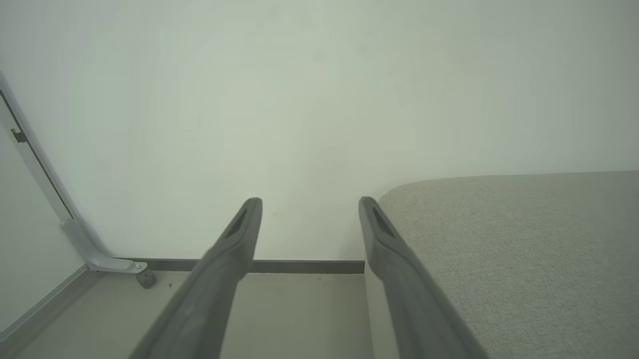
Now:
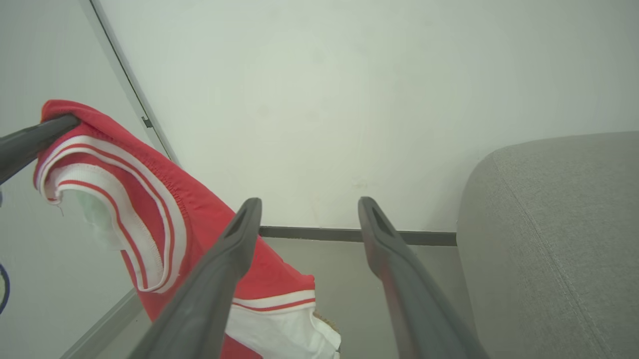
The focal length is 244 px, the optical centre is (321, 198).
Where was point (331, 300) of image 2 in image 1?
[239, 342]
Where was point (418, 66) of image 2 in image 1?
[323, 104]
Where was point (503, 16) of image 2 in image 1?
[396, 68]
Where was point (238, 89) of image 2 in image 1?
[133, 107]
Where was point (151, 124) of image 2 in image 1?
[25, 139]
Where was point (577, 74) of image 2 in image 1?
[457, 124]
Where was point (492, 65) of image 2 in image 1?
[387, 111]
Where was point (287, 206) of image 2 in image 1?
[195, 236]
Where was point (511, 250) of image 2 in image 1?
hidden
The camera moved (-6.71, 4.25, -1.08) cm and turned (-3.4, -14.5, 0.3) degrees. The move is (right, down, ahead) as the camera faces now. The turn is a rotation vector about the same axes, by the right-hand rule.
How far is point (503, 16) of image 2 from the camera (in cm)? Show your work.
In image 1: (396, 68)
Lens distortion: too large to triangulate
Estimated depth ≈ 40.0 cm
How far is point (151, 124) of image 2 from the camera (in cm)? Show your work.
In image 1: (25, 139)
Lens distortion: too large to triangulate
Estimated depth ≈ 77.6 cm
